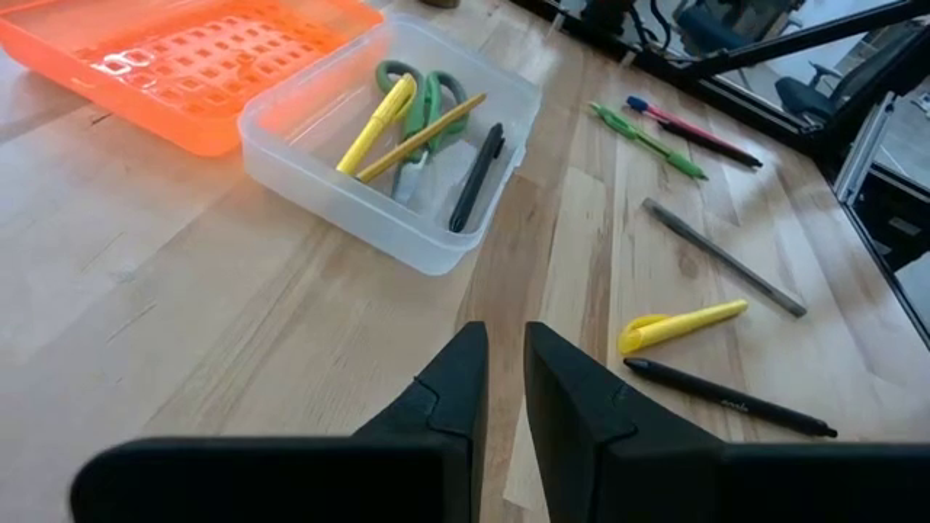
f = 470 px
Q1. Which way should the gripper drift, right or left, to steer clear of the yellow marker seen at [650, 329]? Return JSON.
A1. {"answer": "left"}

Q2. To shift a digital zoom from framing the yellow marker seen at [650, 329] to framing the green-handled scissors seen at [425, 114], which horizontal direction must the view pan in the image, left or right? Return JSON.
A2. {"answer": "left"}

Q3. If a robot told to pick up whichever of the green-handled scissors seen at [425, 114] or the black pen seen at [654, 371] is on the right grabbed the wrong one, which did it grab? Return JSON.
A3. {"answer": "the green-handled scissors"}

